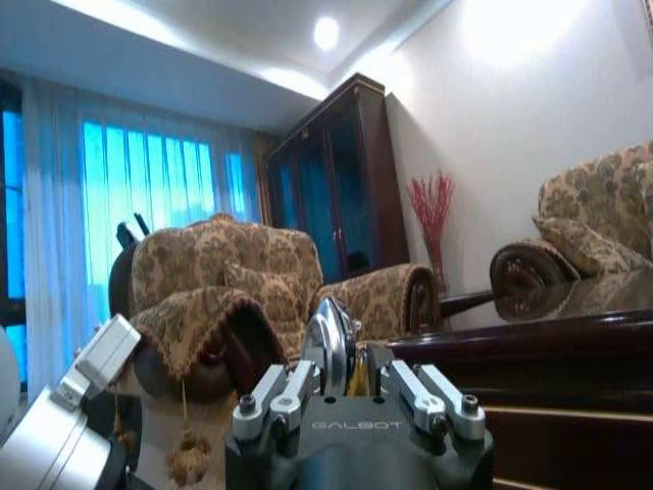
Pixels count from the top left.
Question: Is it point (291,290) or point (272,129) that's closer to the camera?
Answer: Closer: point (291,290)

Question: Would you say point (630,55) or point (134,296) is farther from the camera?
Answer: That's point (630,55).

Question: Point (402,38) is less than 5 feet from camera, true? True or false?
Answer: False.

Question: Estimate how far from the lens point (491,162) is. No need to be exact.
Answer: I'd say 8 feet.

